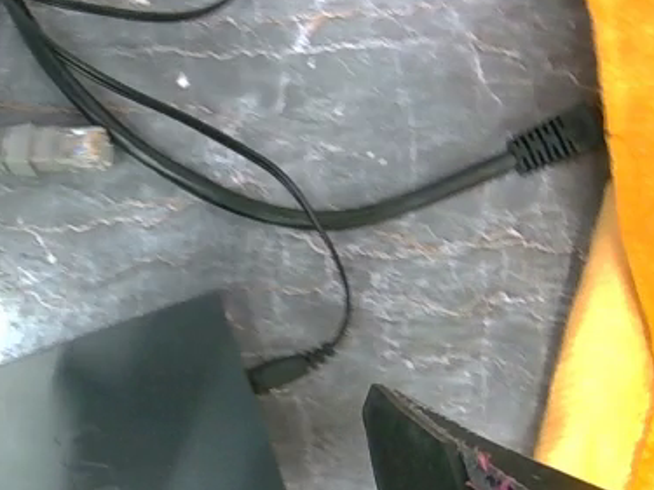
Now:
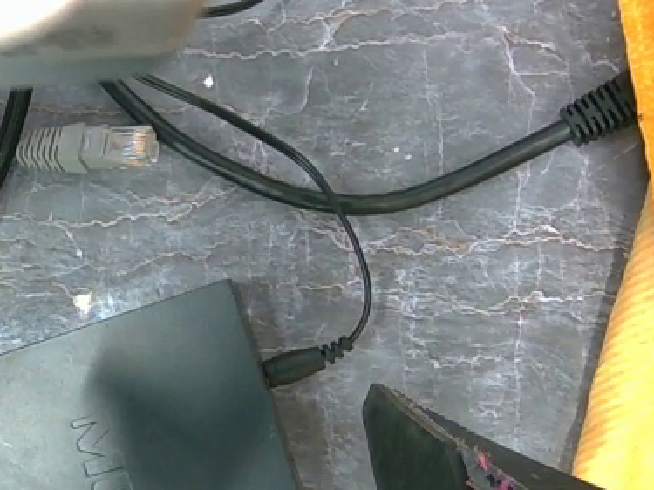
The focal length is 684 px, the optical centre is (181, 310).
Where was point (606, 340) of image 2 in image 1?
[564, 339]
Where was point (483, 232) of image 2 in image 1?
[453, 236]
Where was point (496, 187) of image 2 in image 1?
[465, 192]
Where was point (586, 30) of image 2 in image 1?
[548, 40]
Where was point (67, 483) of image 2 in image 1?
out of view
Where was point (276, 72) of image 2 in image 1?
[251, 73]
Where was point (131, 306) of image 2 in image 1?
[109, 313]
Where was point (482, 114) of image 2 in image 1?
[452, 120]
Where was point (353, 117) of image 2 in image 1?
[328, 121]
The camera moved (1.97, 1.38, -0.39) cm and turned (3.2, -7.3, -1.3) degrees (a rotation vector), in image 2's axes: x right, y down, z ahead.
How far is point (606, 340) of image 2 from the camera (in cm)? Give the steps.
In image 1: (564, 339)
Lens distortion: small
Without the rotation = (564, 339) rotated by (-3.2, 7.3, 1.3) degrees = (689, 392)
Parallax in x = 689 - 606 = 83 px
Pixels from centre = 689 - 181 = 508 px
Depth = (focal length * move right - pixels from centre * move ahead) / parallax = (684 * 1.97 - 508 * (-0.39)) / 83 = (1347.48 - (-198.12)) / 83 = 1545.6 / 83 = 18.6 cm
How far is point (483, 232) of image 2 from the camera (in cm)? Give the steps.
In image 1: (453, 236)
Lens distortion: small
Without the rotation = (453, 236) rotated by (-3.2, 7.3, 1.3) degrees = (560, 279)
Parallax in x = 560 - 483 = 77 px
Pixels from centre = 560 - 181 = 379 px
Depth = (focal length * move right - pixels from centre * move ahead) / parallax = (684 * 1.97 - 379 * (-0.39)) / 77 = (1347.48 - (-147.81)) / 77 = 1495.29 / 77 = 19.4 cm
